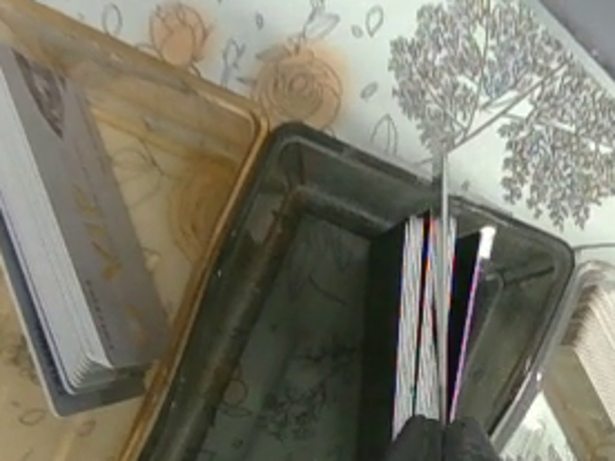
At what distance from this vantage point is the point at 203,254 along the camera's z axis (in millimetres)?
295

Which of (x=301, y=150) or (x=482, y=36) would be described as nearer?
(x=301, y=150)

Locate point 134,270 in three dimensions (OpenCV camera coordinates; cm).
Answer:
(-4.7, 1.2, 28.1)

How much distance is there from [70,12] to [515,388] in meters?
0.17

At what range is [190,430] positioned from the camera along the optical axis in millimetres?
290

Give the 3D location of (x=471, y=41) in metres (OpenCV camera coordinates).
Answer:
(0.052, -0.059, 0.304)

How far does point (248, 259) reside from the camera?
280 millimetres

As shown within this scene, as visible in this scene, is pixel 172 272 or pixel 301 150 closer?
pixel 301 150

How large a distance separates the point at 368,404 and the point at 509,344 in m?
0.06

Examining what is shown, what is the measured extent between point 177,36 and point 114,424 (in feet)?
0.39

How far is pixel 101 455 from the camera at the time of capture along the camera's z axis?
29.0cm

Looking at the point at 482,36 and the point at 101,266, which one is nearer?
the point at 101,266

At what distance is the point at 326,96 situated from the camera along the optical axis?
0.993 ft

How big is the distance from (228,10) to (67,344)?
4.76 inches

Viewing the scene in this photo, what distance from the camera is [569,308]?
0.758 ft

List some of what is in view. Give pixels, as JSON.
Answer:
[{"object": "smoky dark acrylic tray", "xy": [275, 377]}]

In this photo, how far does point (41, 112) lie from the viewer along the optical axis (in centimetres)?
26.4

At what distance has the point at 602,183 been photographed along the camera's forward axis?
0.30m
